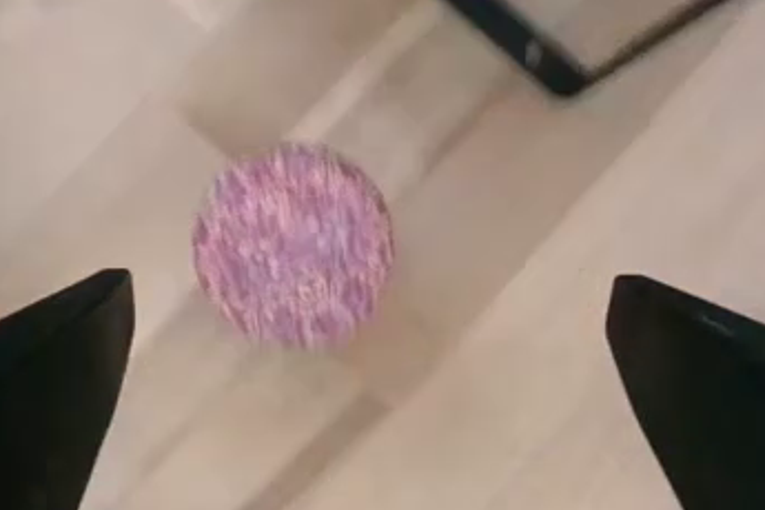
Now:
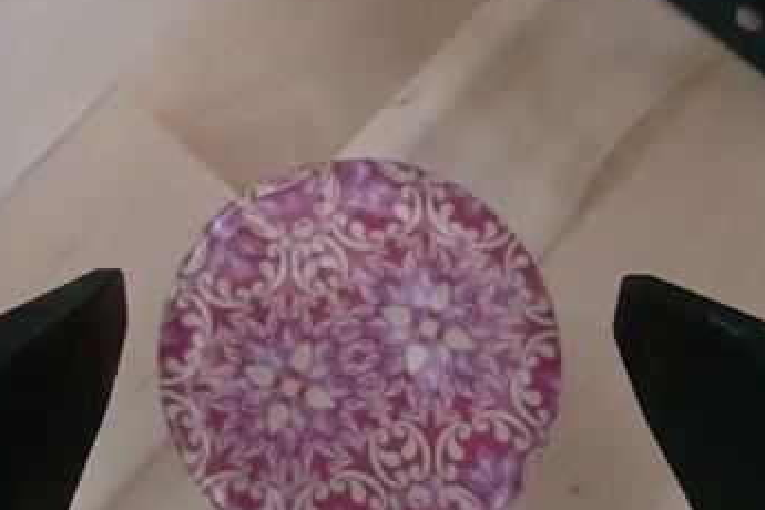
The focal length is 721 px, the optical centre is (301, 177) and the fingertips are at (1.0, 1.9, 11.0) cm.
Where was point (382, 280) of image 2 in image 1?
[308, 219]
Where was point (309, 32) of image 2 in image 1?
[273, 56]
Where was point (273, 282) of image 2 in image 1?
[251, 219]
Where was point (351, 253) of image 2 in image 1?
[291, 203]
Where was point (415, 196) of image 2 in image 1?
[323, 170]
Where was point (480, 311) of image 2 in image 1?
[356, 232]
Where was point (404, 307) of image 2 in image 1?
[318, 233]
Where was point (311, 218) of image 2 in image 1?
[271, 181]
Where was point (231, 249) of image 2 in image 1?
[227, 198]
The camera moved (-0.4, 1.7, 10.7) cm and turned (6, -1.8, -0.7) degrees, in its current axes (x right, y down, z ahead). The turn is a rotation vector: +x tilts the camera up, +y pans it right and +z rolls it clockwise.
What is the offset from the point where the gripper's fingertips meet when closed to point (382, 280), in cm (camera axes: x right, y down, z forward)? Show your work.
Match in image 1: (308, 219)
Lens distortion: small
Without the rotation = (308, 219) rotated by (-6, 1.8, 0.7) degrees = (330, 296)
Shift in x = 330 - 382 = -52 px
Pixels from centre = 330 - 301 = 29 px
Depth = (focal length × move right - pixels from centre × move ahead) / shift = (721 × (-0.4) - 29 × 10.7) / (-52) = (-288.4 - 310.3) / (-52) = -598.7 / (-52) = 11.5 cm
Right of the camera = (x - centre x) × depth / focal length = (382 - 301) × 11.5 / 721 = 1.3 cm
Down from the camera = (y - centre y) × depth / focal length = (280 - 177) × 11.5 / 721 = 1.6 cm
From the fingertips = (right, down, depth) - fingertips = (1.3, 1.6, 11.5) - (1.0, 1.9, 11.0) = (0.3, -0.3, 0.5) cm
If I closed now, would that point be between the fingertips? maybe
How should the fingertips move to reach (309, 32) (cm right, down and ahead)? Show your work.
Match in image 1: (273, 56)
Lens distortion: small
Without the rotation = (273, 56) rotated by (-6, 1.8, 0.7) degrees = (297, 132)
Shift in y = 132 - 32 = 100 px
Pixels from centre = 132 - 177 = -45 px
Depth = (focal length × move down - pixels from centre × move ahead) / shift = (721 × 1.7 - (-45) × 10.7) / 100 = (1225.7 - (-481.5)) / 100 = 1707.2 / 100 = 17.1 cm
Right of the camera = (x - centre x) × depth / focal length = (309 - 301) × 17.1 / 721 = 0.2 cm
Down from the camera = (y - centre y) × depth / focal length = (32 - 177) × 17.1 / 721 = -3.4 cm
From the fingertips = (right, down, depth) - fingertips = (0.2, -3.4, 17.1) - (1.0, 1.9, 11.0) = (-0.8, -5.3, 6.1) cm
If I closed now, would that point be between the fingertips? no
